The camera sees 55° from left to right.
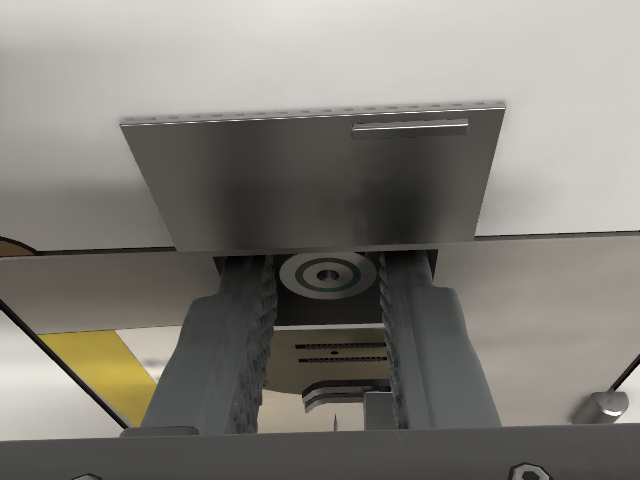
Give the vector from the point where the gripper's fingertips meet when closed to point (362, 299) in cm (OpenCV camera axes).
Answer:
(1.0, 0.9, 1.0)

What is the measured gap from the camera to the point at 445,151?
0.11 metres

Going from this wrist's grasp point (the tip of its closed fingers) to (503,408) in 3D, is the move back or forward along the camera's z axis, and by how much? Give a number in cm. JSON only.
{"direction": "forward", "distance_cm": 6.1}

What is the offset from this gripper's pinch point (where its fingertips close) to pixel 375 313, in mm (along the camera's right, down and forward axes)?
(13, 13, 7)

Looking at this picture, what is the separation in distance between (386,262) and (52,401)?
0.14 m

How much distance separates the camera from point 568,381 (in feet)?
0.67

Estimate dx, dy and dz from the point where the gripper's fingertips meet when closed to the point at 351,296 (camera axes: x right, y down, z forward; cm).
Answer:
(0.7, 0.8, 1.1)

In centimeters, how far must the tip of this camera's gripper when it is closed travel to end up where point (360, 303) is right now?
1.7

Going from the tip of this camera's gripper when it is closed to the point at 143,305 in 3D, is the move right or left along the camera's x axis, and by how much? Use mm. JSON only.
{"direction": "left", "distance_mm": 48}

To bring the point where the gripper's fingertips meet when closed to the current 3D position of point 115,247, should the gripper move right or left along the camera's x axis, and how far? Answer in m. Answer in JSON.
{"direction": "left", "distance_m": 0.048}

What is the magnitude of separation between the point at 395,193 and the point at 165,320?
81 mm

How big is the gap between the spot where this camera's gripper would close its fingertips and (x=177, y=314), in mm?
42

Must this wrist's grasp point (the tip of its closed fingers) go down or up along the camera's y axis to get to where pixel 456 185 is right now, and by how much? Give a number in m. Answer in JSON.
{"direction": "up", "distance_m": 0.018}

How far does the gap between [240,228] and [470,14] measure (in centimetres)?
6.4

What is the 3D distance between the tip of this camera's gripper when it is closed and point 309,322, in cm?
1.7

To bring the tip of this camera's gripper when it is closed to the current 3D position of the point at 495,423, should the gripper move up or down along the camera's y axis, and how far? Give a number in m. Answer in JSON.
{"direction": "down", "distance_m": 0.020}

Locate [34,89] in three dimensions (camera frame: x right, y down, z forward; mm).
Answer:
(-47, -25, 101)

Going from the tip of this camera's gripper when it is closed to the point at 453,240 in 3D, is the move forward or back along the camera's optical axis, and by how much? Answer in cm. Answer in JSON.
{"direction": "back", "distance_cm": 3.0}

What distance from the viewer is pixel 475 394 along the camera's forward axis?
9.9cm

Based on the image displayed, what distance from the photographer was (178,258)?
0.14 metres
